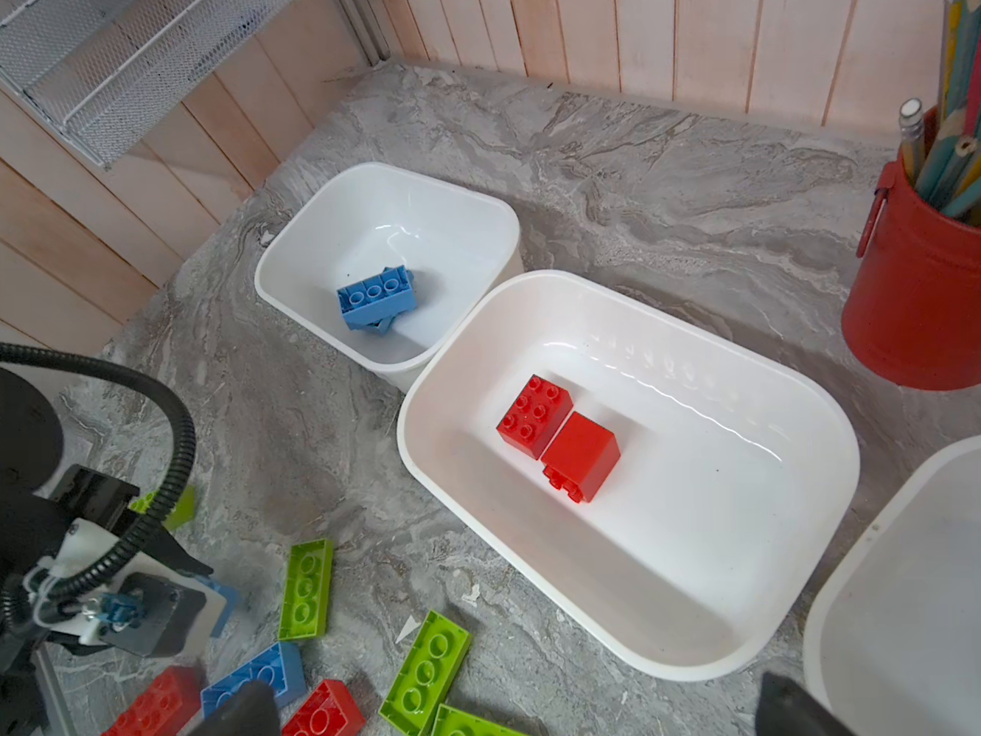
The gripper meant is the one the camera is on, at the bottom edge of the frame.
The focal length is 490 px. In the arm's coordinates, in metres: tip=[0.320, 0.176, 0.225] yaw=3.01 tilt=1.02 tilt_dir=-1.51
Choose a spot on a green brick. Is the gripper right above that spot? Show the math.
Green brick: pixel (441, 642)
Where the gripper would land: (638, 726)
Offset right in the picture: about -0.117 m
Offset up in the picture: about 0.043 m
Picture right, in the arm's axes = (cos(yaw), sin(yaw)) = (cos(3.01), sin(3.01)) = (-0.991, 0.131)
Picture up, in the arm's axes = (-sin(yaw), cos(yaw)) = (-0.131, -0.991)
Move = offset right * picture right + offset up * picture up = -0.117 * (-0.991, 0.131) + 0.043 * (-0.131, -0.991) = (0.110, -0.058) m
Goal = tip + move = (0.320, 0.176) + (0.110, -0.058) = (0.430, 0.118) m
Distance to move = sqrt(0.110^2 + (-0.058)^2) = 0.124 m
Lined up (within 0.02 m)? 0.124 >= 0.02, so no
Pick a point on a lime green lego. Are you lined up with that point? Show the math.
Lime green lego: pixel (309, 563)
Where the gripper would land: (638, 726)
Offset right in the picture: about -0.230 m
Offset up in the picture: about 0.099 m
Picture right, in the arm's axes = (cos(yaw), sin(yaw)) = (cos(3.01), sin(3.01)) = (-0.991, 0.131)
Picture up, in the arm's axes = (-sin(yaw), cos(yaw)) = (-0.131, -0.991)
Move = offset right * picture right + offset up * picture up = -0.230 * (-0.991, 0.131) + 0.099 * (-0.131, -0.991) = (0.215, -0.128) m
Goal = tip + move = (0.320, 0.176) + (0.215, -0.128) = (0.535, 0.048) m
Distance to move = sqrt(0.215^2 + (-0.128)^2) = 0.250 m
Lined up (within 0.02 m)? 0.250 >= 0.02, so no
